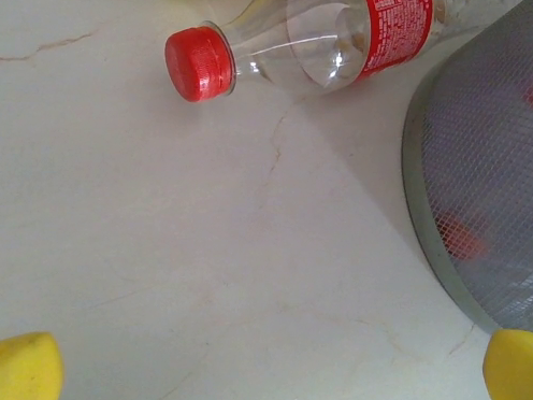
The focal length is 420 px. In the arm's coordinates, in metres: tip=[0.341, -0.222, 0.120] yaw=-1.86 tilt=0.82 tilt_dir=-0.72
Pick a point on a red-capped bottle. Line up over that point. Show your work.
Red-capped bottle: pixel (334, 19)
Going straight down, the gripper lands at: (177, 337)
Gap right in the image: about 0.053 m
Gap up in the image: about 0.137 m
Image right, in the arm's axes = (cos(yaw), sin(yaw)) = (cos(-1.86), sin(-1.86)) = (-0.285, -0.958)
Image up, in the arm's axes = (-sin(yaw), cos(yaw)) = (0.958, -0.285)
Move = gap right * image right + gap up * image up = 0.053 * (-0.285, -0.958) + 0.137 * (0.958, -0.285) = (0.116, -0.090) m
New position = tip + move = (0.341, -0.222) + (0.116, -0.090) = (0.457, -0.312) m
Distance to move = sqrt(0.116^2 + (-0.090)^2) = 0.147 m
Lined up before moving (within 0.02 m)? 0.147 >= 0.02, so no
